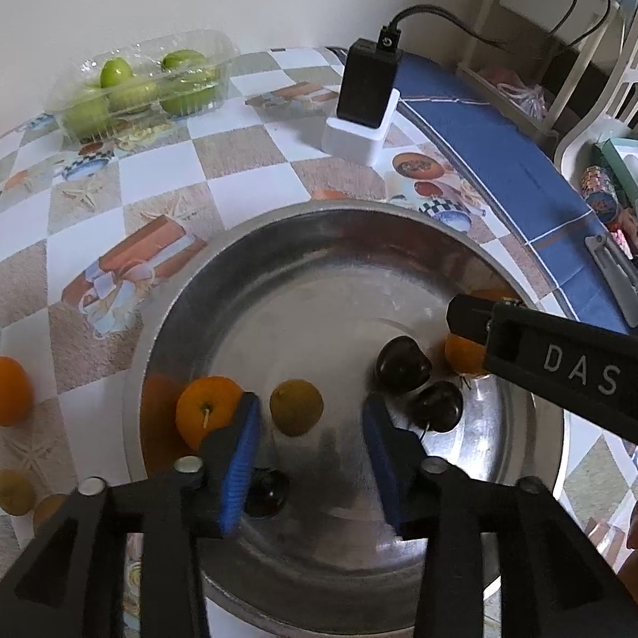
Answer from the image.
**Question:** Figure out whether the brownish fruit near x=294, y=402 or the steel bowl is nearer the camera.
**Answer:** brownish fruit

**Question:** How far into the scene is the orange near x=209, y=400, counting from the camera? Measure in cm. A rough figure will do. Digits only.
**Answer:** 13

